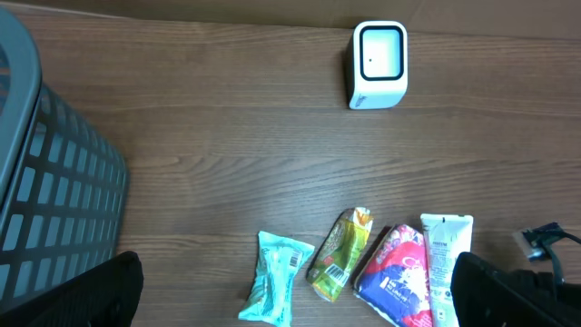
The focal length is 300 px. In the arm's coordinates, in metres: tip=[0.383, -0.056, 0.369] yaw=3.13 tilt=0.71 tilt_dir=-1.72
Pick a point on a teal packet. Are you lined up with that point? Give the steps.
Teal packet: at (285, 253)
Spot straight below the gripper: (263, 244)
Gap right in the image ≈ 0.032 m
Gap up in the image ≈ -0.013 m
Image right, in the arm's axes = (cos(yaw), sin(yaw)) = (cos(3.13), sin(3.13)) = (-1.000, 0.012)
Image up, in the arm's axes = (-sin(yaw), cos(yaw)) = (-0.012, -1.000)
Move = gap right × image right + gap up × image up = 0.032 × (-1.000, 0.012) + (-0.013) × (-0.012, -1.000) = (-0.032, 0.013) m
Target = tip + move = (0.383, -0.056) + (-0.032, 0.013) = (0.351, -0.043) m
Length of the move = √((-0.032)² + 0.013²) = 0.035 m
Lined up (within 0.02 m)? 0.035 ≥ 0.02, so no
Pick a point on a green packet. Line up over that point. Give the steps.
Green packet: at (336, 262)
Spot straight below the gripper: (263, 244)
Gap right in the image ≈ 0.101 m
Gap up in the image ≈ -0.023 m
Image right, in the arm's axes = (cos(yaw), sin(yaw)) = (cos(3.13), sin(3.13)) = (-1.000, 0.012)
Image up, in the arm's axes = (-sin(yaw), cos(yaw)) = (-0.012, -1.000)
Move = gap right × image right + gap up × image up = 0.101 × (-1.000, 0.012) + (-0.023) × (-0.012, -1.000) = (-0.101, 0.024) m
Target = tip + move = (0.383, -0.056) + (-0.101, 0.024) = (0.282, -0.032) m
Length of the move = √((-0.101)² + 0.024²) = 0.104 m
Lined up to begin with (within 0.02 m)? 0.104 ≥ 0.02, so no
